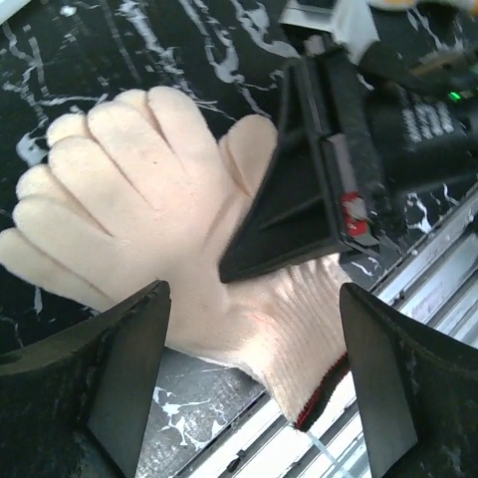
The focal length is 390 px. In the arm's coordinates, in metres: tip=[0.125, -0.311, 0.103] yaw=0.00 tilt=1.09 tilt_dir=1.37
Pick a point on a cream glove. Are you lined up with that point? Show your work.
Cream glove: at (138, 201)
Where the gripper would land, going straight down: (208, 298)
Offset right in the image ≈ -0.040 m
Offset up in the image ≈ 0.053 m
Image right, in the arm's axes = (cos(yaw), sin(yaw)) = (cos(0.00), sin(0.00)) = (1.000, 0.000)
Image up, in the arm's axes = (-sin(yaw), cos(yaw)) = (0.000, 1.000)
Move = offset right × image right + offset up × image up = -0.040 × (1.000, 0.000) + 0.053 × (0.000, 1.000) = (-0.040, 0.053) m
Target = tip + move = (0.125, -0.311) + (-0.040, 0.053) = (0.085, -0.258) m
Distance to move = √((-0.040)² + 0.053²) = 0.066 m
Lined up (within 0.02 m)? 0.066 ≥ 0.02, so no
